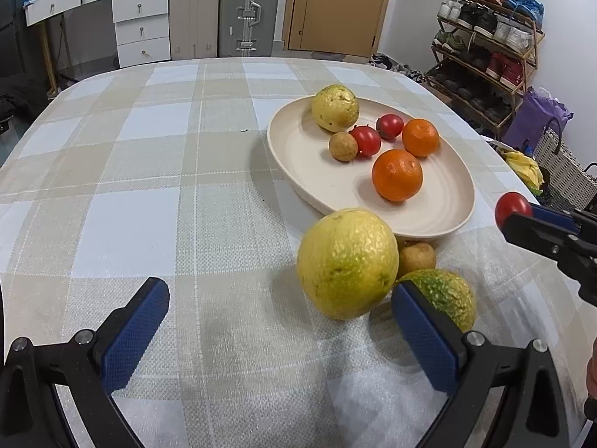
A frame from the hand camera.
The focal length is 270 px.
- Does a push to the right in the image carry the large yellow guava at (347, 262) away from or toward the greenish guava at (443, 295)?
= toward
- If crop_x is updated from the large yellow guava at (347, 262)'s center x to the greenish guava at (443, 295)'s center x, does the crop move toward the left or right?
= right
